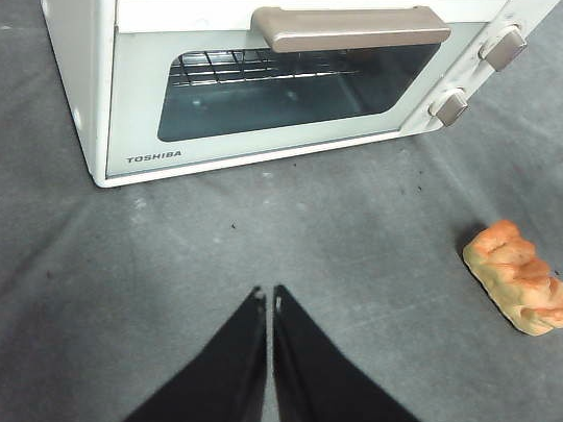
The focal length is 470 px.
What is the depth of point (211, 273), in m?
0.374
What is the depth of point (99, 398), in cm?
30.4
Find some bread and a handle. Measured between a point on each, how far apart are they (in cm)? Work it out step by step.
Bread: at (535, 300), depth ≈ 40.5 cm
Handle: at (344, 29), depth ≈ 27.3 cm
Gap in the image plane ≈ 26.2 cm
Depth gap = 40.5 - 27.3 = 13.2 cm
Straight-line distance = √(gap in the image plane² + depth gap²) = √(26.2² + 13.2²) = 29.3 cm
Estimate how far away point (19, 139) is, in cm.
38.7
